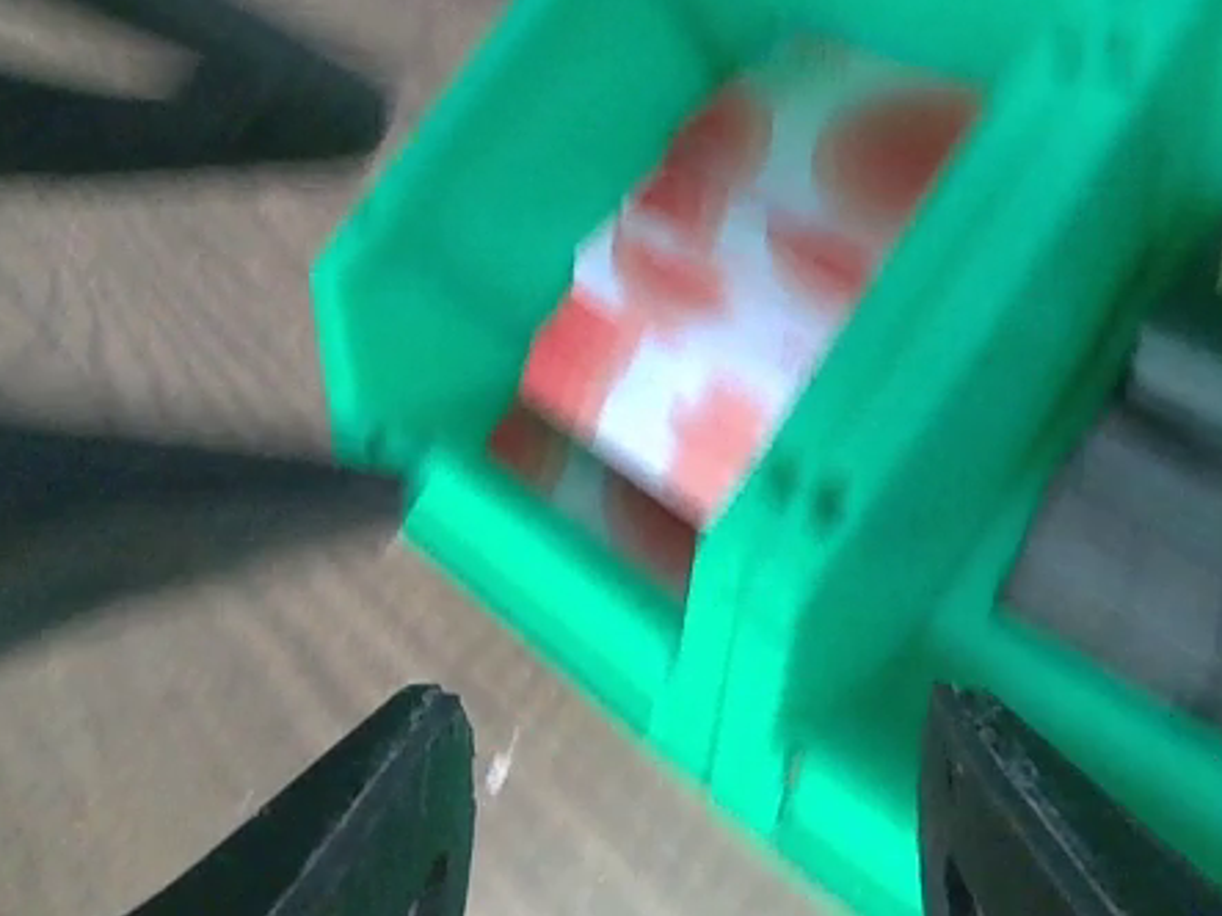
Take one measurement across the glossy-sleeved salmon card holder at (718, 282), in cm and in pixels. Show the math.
True size: about 12.1 cm
Edge pixels: (602, 456), (862, 52)
Size in the image = sqrt((862 - 602)^2 + (456 - 52)^2) = 480 px
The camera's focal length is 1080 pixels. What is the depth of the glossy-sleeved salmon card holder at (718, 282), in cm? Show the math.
Depth = focal length * true size / size in the image = 1080 * 12.1 / 480 = 27.2 cm
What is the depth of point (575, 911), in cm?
23.9
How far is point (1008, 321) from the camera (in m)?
0.175
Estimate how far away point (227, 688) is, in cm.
29.6
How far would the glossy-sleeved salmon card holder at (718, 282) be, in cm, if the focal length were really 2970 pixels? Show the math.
Depth = focal length * true size / size in the image = 2970 * 12.1 / 480 = 74.9 cm
